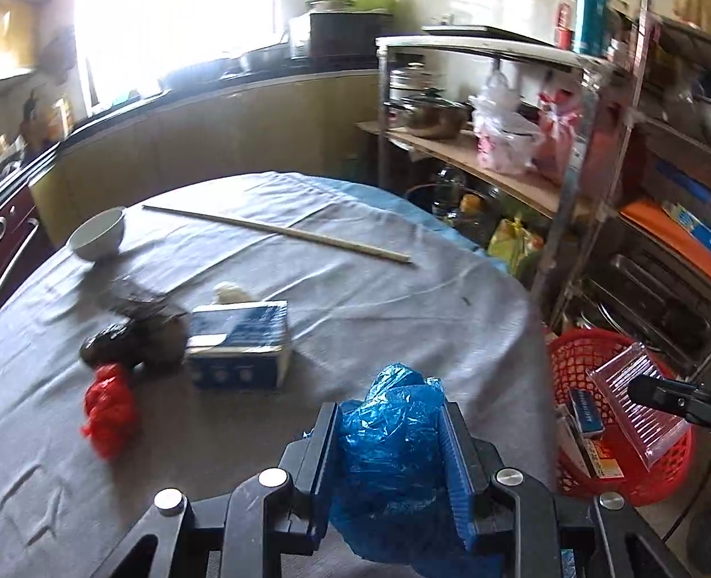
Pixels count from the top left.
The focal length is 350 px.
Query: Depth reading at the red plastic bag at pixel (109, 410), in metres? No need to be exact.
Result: 0.22
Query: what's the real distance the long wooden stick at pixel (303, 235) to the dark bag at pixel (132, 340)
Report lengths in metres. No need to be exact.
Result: 0.26
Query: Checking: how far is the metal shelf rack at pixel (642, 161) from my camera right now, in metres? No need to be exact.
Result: 0.55
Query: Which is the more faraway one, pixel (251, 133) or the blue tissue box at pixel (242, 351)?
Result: pixel (251, 133)
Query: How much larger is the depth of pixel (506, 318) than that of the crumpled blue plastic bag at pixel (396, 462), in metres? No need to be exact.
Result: 0.22
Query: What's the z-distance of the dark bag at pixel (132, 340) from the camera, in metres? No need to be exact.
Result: 0.27
